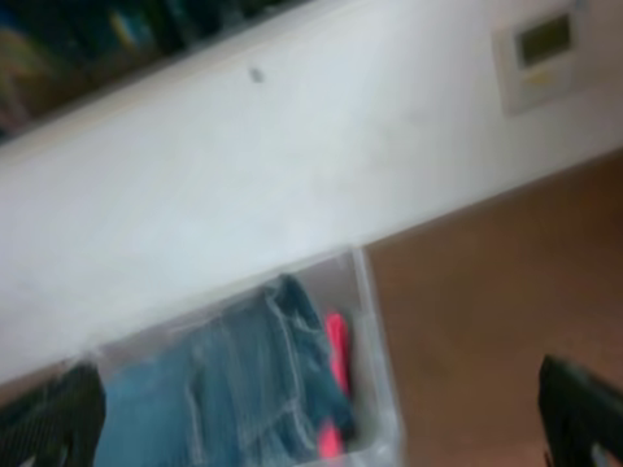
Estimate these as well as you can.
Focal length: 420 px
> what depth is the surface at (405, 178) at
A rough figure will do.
71 cm
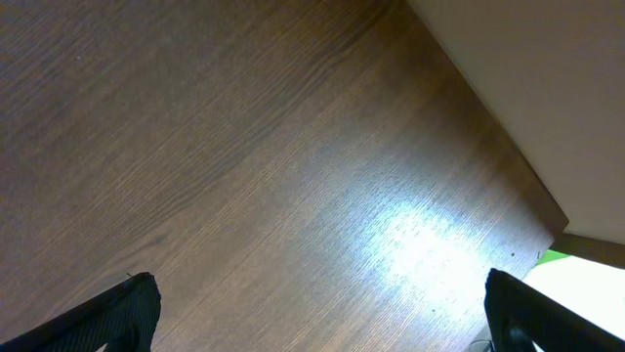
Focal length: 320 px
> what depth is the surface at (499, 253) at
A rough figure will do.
42 cm
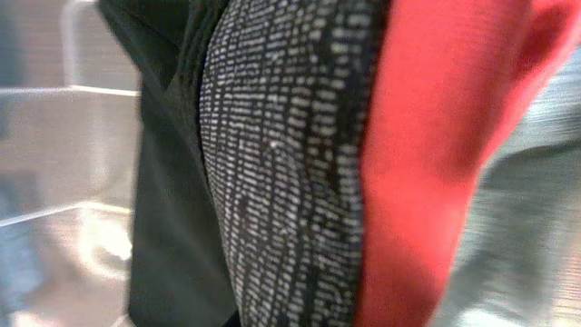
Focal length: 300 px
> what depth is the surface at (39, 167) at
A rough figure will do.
28 cm
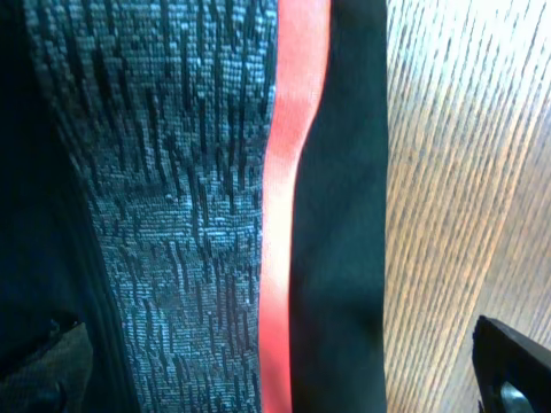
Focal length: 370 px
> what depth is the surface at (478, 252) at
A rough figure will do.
13 cm
